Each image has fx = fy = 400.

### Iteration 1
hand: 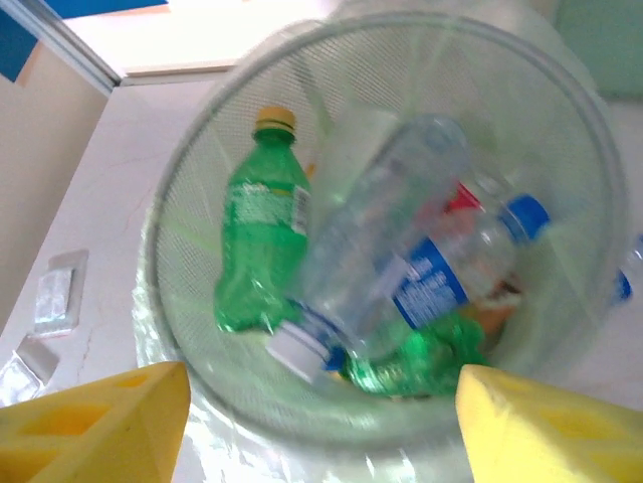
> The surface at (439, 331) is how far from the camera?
about 259 mm

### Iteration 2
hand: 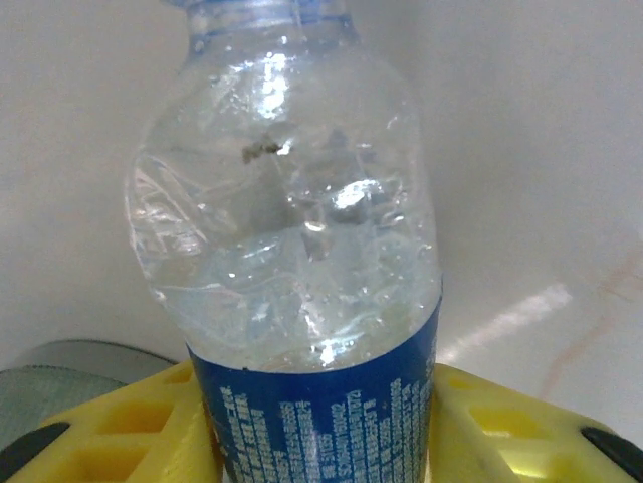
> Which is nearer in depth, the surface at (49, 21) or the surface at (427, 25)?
the surface at (427, 25)

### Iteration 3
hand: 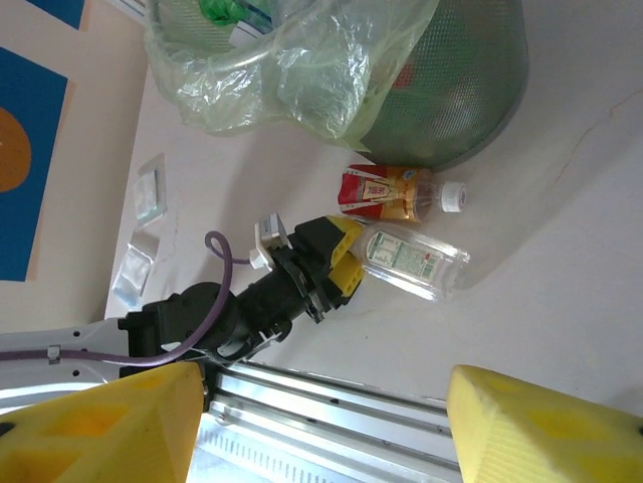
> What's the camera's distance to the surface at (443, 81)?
about 296 mm

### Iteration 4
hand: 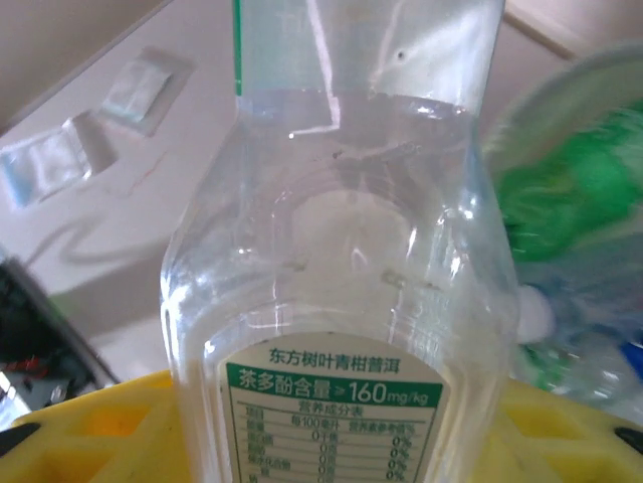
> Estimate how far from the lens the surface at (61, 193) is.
about 518 mm
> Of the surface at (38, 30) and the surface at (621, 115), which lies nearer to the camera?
the surface at (621, 115)
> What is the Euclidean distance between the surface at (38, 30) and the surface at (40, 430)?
about 681 mm
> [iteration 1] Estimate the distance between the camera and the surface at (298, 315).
about 229 mm
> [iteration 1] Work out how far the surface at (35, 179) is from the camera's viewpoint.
about 739 mm

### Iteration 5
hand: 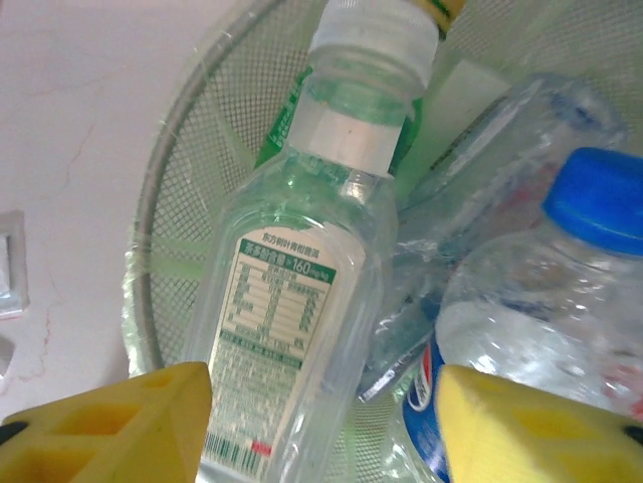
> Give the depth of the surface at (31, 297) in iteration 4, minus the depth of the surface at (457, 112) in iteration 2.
382 mm
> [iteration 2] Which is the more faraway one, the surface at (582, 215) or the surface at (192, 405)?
the surface at (582, 215)
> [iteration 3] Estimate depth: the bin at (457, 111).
about 337 mm
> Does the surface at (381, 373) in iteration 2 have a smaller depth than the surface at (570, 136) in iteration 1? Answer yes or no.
yes
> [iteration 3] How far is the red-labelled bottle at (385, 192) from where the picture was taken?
about 408 mm
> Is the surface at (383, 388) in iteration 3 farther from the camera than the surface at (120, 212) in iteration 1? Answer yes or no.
no
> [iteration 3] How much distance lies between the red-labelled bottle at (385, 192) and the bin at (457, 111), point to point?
about 106 mm
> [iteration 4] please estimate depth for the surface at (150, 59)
about 574 mm
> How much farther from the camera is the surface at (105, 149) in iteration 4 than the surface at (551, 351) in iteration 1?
375 mm
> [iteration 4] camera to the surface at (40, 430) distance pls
about 62 mm
